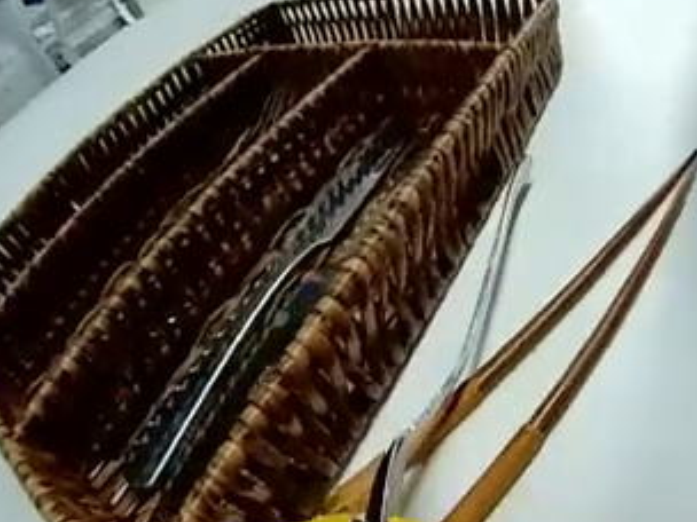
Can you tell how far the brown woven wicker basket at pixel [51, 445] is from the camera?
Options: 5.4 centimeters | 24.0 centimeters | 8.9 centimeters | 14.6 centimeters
14.6 centimeters
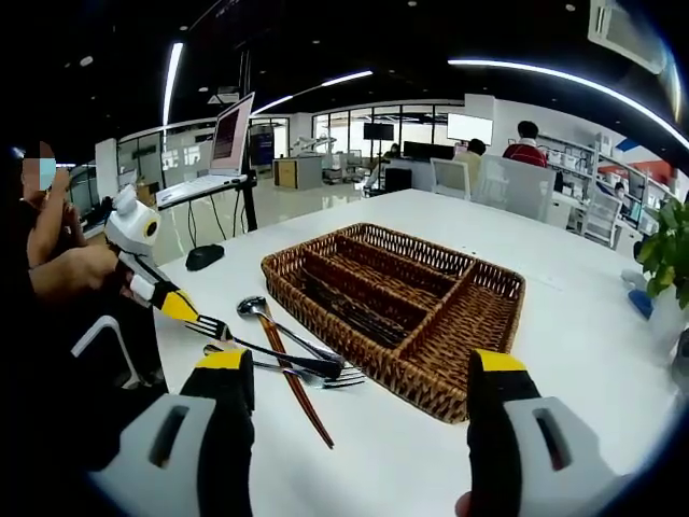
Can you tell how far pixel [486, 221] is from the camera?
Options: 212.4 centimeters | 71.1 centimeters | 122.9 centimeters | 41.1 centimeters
71.1 centimeters
